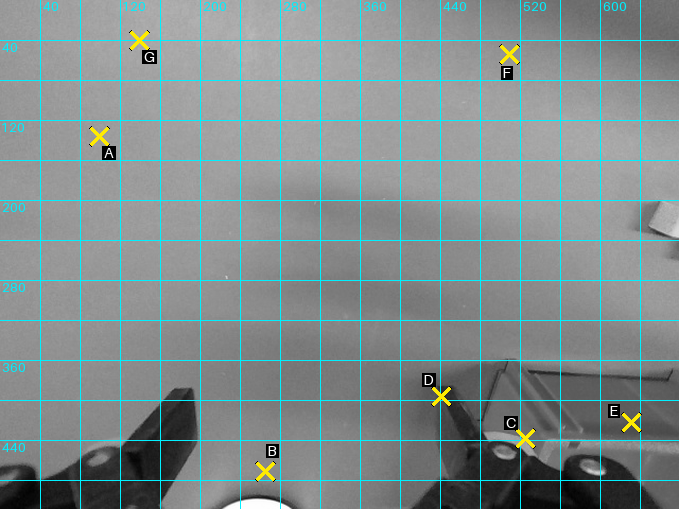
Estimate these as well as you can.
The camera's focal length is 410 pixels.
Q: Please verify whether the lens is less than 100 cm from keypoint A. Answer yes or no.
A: Yes.
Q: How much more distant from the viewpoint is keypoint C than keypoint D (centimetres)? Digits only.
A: 36.1
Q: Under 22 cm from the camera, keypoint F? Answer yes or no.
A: No.
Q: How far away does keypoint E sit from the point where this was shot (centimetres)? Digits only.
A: 51.2
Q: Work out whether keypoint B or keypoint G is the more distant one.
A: keypoint B
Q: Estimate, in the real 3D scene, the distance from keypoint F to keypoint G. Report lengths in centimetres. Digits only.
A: 37.5
